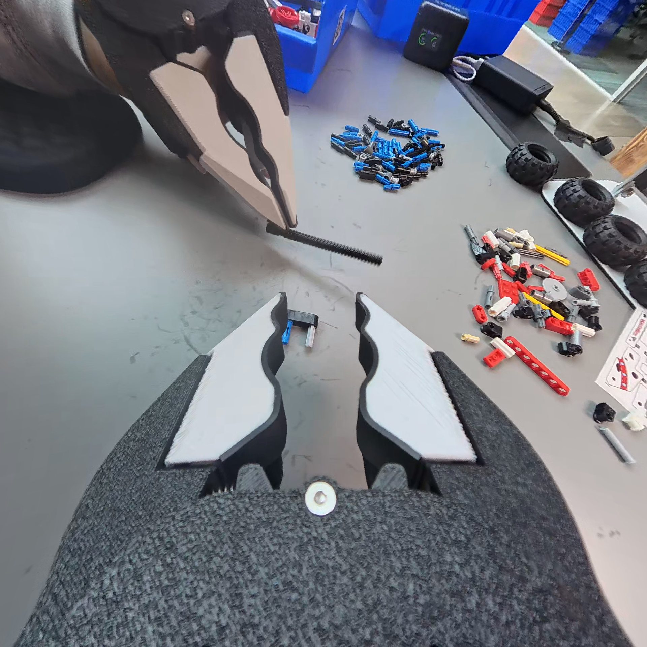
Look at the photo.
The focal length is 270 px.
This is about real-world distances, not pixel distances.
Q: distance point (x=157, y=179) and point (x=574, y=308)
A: Roughly 0.373 metres in a straight line.
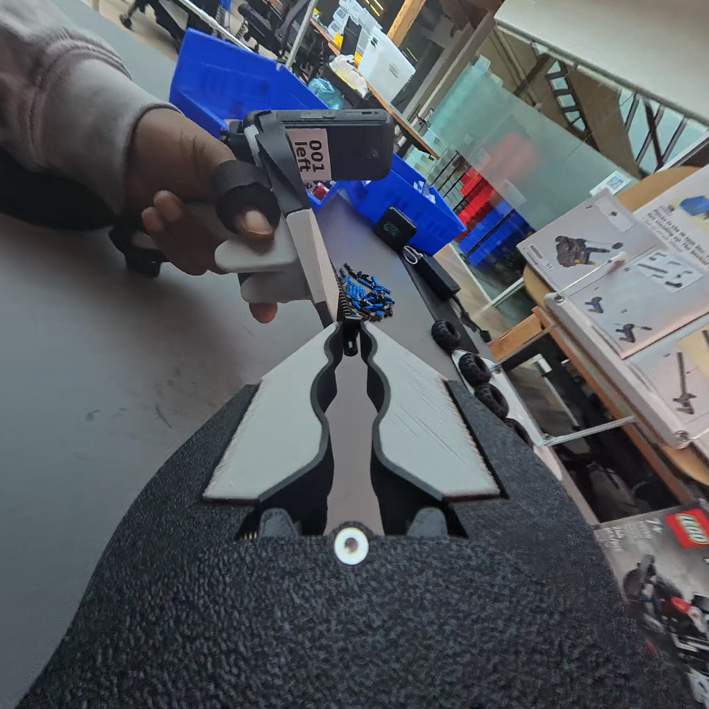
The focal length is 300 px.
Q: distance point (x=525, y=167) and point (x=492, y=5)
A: Roughly 3.206 metres in a straight line.
